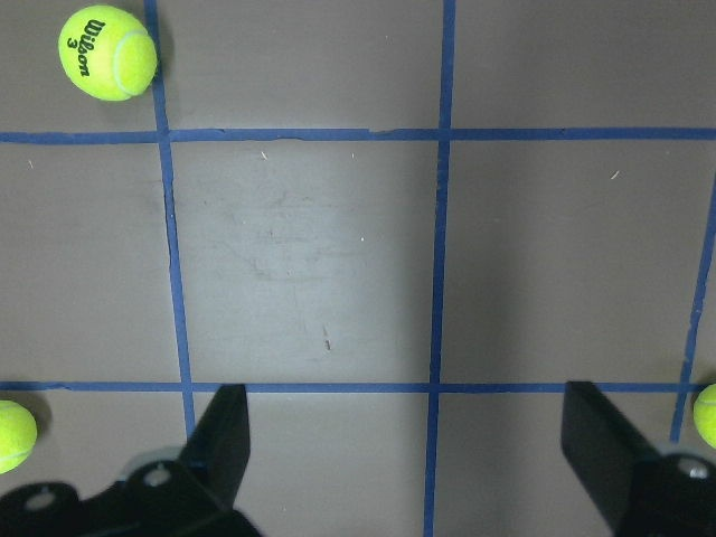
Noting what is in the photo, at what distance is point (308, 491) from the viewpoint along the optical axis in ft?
1.801

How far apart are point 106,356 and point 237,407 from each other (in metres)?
0.439

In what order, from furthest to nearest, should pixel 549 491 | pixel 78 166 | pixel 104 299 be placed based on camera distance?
pixel 549 491 > pixel 104 299 > pixel 78 166

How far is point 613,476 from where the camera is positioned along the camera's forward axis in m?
0.114

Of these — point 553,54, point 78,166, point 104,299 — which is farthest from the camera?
point 104,299

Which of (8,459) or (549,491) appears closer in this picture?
(8,459)

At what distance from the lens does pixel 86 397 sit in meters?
0.521

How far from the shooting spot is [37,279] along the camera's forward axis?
488 mm

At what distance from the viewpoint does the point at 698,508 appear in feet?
0.286

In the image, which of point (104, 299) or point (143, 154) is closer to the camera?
point (143, 154)

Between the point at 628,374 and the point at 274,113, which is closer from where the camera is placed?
the point at 274,113

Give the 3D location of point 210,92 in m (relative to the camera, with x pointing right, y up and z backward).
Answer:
(-0.132, 0.147, -0.441)

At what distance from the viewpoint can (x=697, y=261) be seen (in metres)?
0.477

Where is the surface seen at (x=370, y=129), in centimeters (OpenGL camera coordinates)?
(0.3, 11.8, -44.8)

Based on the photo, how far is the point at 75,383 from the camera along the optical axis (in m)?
0.517

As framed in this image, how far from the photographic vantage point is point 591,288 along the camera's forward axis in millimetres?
485

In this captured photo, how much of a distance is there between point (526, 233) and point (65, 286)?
1.408 feet

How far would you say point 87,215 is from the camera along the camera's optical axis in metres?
0.471

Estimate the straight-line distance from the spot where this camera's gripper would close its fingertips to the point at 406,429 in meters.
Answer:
0.390

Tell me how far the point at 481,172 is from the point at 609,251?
0.139 m

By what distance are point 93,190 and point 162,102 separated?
0.103 metres

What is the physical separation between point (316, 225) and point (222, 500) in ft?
1.217

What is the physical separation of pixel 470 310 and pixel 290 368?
182 millimetres

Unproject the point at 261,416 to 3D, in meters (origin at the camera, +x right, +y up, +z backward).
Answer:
(-0.106, -0.151, -0.525)

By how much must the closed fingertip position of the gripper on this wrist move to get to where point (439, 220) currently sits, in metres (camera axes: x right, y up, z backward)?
(0.053, 0.080, -0.310)

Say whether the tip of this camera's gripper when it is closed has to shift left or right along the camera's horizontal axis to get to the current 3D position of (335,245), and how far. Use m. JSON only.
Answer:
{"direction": "left", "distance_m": 0.041}

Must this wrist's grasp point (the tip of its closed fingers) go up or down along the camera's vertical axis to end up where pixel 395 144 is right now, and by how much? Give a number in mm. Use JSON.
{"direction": "up", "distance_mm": 144}
